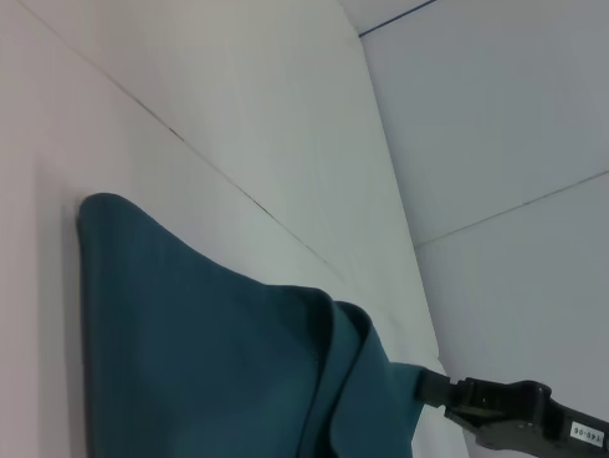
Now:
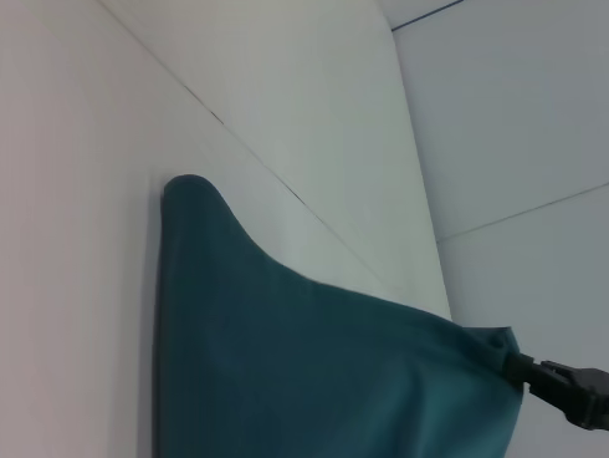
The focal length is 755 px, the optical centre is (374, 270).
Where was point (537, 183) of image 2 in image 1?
[512, 183]
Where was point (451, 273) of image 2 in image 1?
[431, 277]
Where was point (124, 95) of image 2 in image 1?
[66, 111]
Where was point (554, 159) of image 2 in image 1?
[529, 158]
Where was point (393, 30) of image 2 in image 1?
[361, 36]
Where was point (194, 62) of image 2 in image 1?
[144, 75]
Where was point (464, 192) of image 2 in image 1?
[439, 195]
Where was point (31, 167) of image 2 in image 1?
out of view
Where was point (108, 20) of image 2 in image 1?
[47, 35]
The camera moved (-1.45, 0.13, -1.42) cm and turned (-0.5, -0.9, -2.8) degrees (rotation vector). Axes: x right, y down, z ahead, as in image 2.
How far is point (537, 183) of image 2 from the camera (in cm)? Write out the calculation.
Match in image 1: (512, 183)
Lens distortion: small
Corrected for the turn = (512, 183) rotated by (0.5, 0.9, 2.8) degrees = (529, 183)
Shift in x = 529 - 537 = -8 px, too small to triangulate
Depth ≈ 105.3 cm
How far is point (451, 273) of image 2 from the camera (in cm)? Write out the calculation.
Match in image 1: (431, 277)
Lens distortion: small
Corrected for the turn = (431, 277) rotated by (0.5, 0.9, 2.8) degrees = (443, 273)
Shift in x = 443 - 451 = -8 px, too small to triangulate
Depth ≈ 106.4 cm
